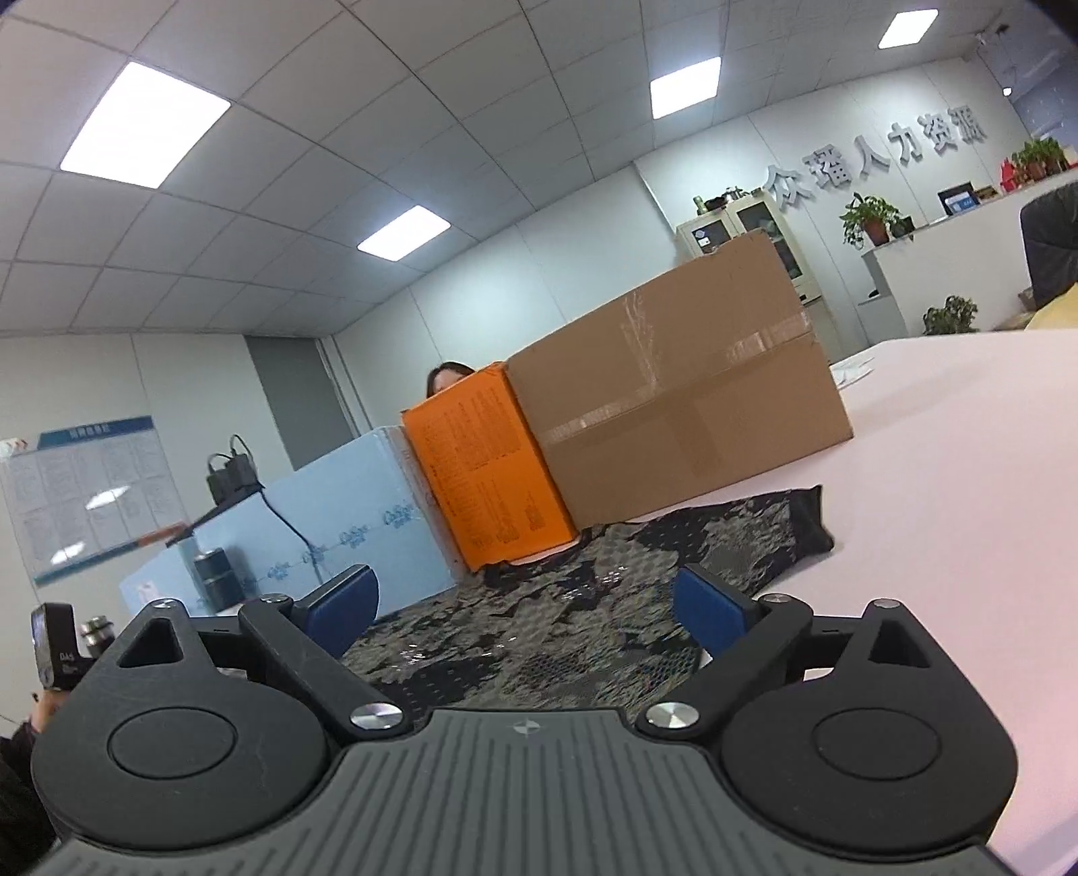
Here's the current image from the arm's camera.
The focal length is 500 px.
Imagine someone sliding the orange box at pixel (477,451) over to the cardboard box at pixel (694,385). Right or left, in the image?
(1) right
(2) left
1
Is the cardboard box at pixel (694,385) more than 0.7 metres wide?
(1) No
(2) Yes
1
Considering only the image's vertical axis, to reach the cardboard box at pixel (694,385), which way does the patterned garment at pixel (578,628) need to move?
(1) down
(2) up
2
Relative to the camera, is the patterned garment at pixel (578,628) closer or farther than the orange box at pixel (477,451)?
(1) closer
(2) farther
1
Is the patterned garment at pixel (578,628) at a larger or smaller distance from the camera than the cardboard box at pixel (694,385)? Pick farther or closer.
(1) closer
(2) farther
1
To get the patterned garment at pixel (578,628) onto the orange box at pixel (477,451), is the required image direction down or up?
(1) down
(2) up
2
